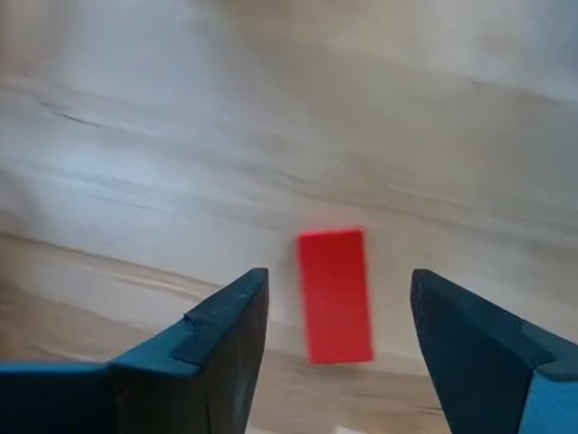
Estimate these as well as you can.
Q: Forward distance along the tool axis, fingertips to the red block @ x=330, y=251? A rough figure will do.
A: 3 in
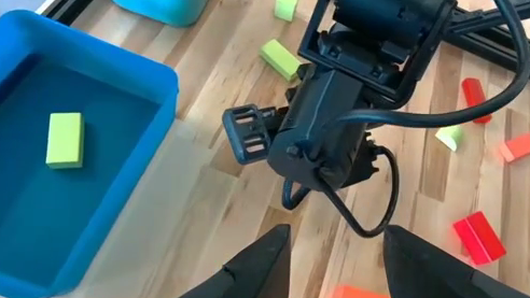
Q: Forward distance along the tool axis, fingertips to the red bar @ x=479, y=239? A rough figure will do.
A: 11 in
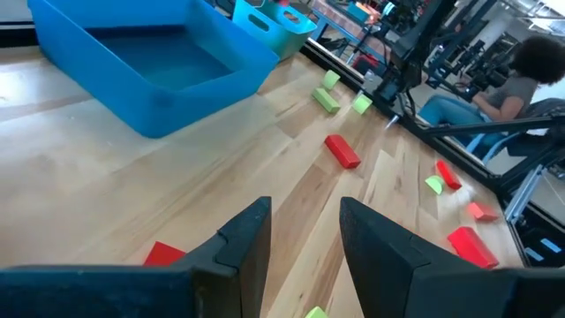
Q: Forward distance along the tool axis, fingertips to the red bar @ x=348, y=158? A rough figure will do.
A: 13 in
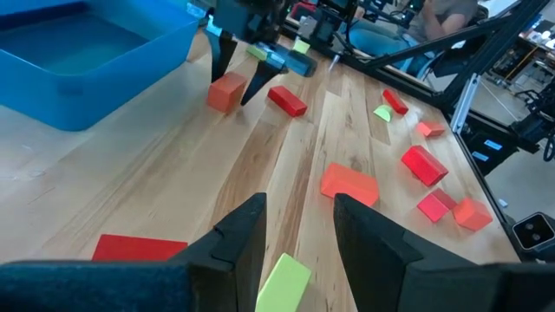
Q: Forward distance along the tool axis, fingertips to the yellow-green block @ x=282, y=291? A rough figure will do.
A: 3 in
